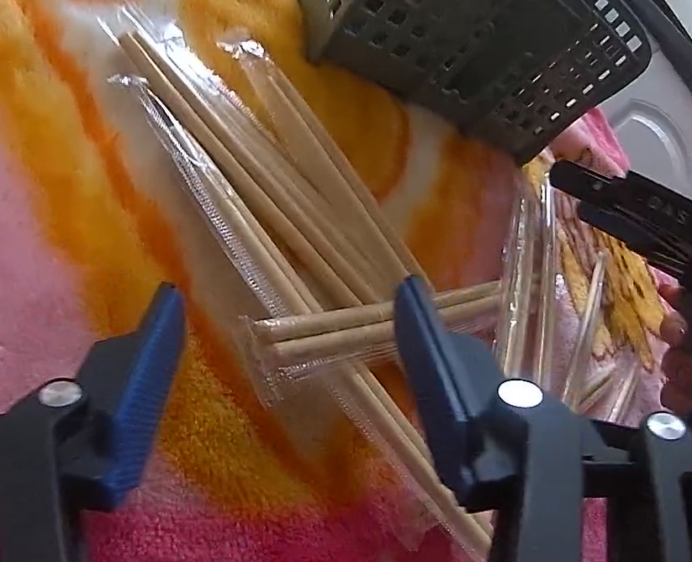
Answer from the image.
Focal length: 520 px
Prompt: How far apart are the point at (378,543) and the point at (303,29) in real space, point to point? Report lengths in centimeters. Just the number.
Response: 22.3

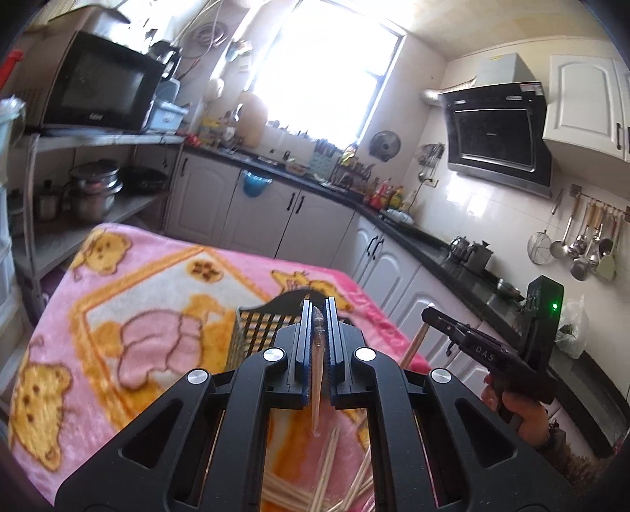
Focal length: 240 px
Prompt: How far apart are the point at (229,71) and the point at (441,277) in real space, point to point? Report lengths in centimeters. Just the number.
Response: 211.8

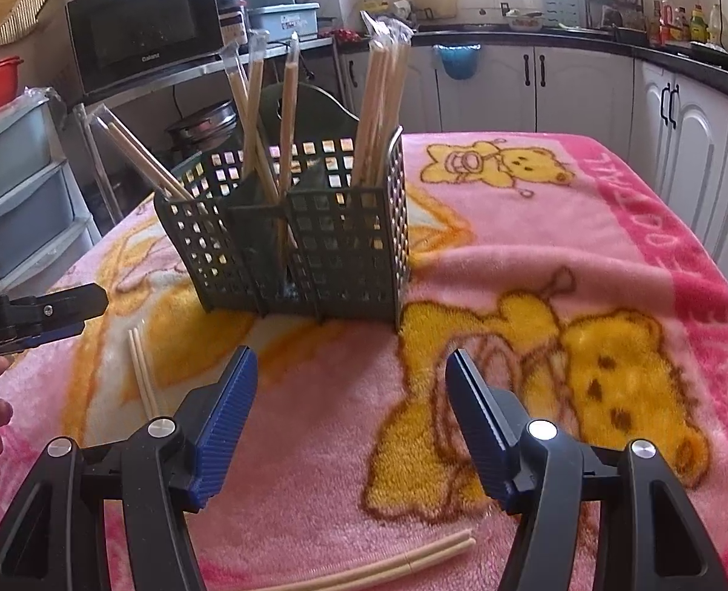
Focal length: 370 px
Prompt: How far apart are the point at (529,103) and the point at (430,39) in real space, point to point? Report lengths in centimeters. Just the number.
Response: 46.5

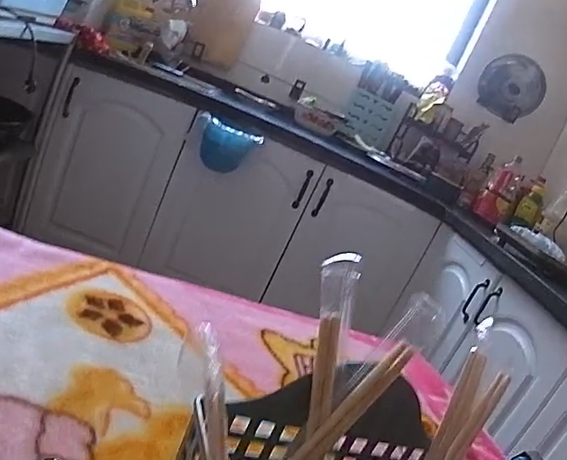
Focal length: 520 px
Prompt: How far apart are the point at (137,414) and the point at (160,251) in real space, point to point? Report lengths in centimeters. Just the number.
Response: 125.1

